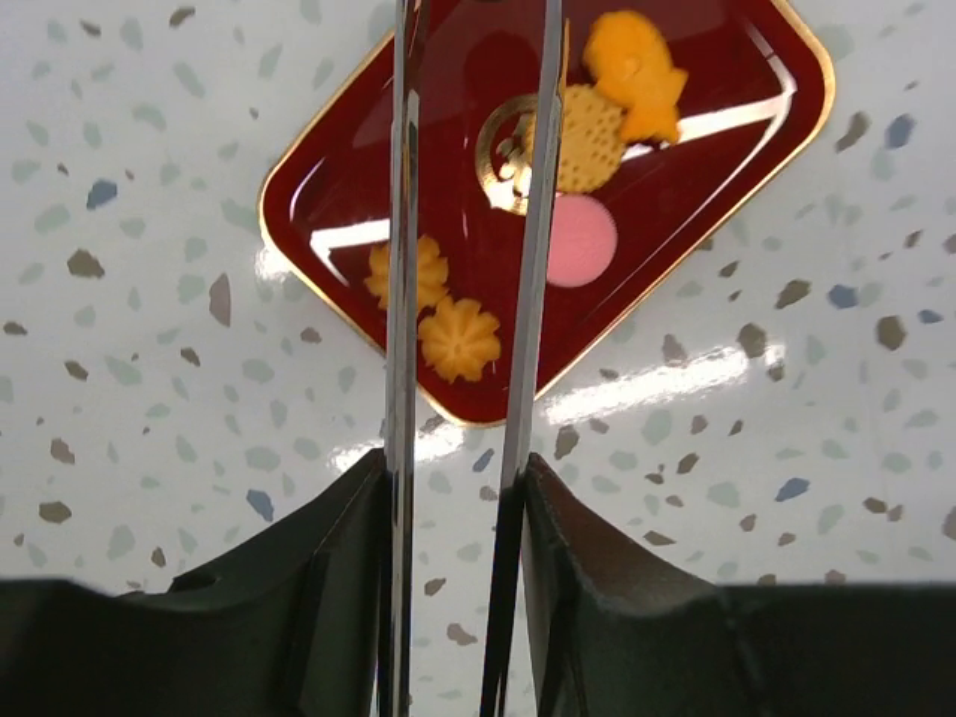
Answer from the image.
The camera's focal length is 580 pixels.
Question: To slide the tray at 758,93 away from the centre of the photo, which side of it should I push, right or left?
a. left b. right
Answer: a

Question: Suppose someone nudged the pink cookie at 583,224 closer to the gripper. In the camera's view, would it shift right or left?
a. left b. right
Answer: a

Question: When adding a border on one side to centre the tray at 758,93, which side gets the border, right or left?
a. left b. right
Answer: b

